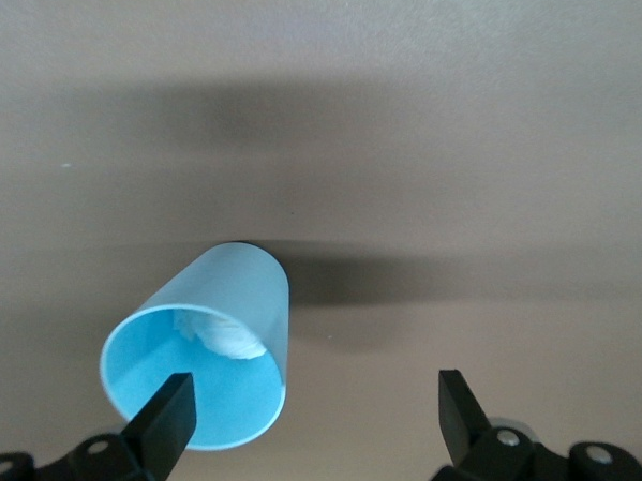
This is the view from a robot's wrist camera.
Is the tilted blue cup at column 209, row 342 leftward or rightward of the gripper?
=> left
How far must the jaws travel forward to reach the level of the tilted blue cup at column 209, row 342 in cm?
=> 6.9
